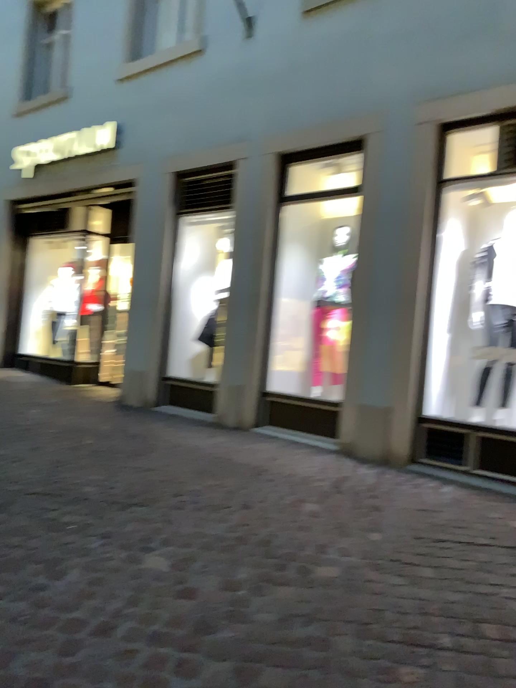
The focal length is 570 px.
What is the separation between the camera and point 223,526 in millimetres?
2990

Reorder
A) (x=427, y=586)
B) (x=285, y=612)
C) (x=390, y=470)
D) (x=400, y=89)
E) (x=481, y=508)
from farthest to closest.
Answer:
1. (x=400, y=89)
2. (x=390, y=470)
3. (x=481, y=508)
4. (x=427, y=586)
5. (x=285, y=612)

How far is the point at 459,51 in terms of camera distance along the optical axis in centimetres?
425

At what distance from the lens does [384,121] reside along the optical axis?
462 cm

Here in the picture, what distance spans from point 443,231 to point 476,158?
2.06 ft

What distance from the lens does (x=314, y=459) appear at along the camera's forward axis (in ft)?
14.3

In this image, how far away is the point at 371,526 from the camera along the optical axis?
3.09m

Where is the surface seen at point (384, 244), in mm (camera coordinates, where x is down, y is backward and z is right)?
(-733, -4551, 1015)

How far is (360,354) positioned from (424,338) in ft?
1.77

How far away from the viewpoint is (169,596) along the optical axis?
2.32m

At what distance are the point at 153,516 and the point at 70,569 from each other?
2.12 ft

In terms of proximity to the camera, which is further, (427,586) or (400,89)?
(400,89)

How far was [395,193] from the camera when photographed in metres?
4.50

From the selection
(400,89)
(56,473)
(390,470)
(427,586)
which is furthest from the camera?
(400,89)

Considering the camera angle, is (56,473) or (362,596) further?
(56,473)

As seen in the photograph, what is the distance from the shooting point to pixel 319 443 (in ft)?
16.2

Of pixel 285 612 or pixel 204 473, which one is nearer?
pixel 285 612

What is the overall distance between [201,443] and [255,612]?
253cm

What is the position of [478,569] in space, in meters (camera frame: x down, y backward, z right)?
(1.08, -2.65, 1.03)

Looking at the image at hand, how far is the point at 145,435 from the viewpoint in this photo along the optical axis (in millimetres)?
4910

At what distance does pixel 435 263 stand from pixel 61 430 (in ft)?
11.3

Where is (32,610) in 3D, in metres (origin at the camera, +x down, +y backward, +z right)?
(1.05, -2.19, -0.86)

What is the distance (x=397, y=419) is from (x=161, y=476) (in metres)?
1.84
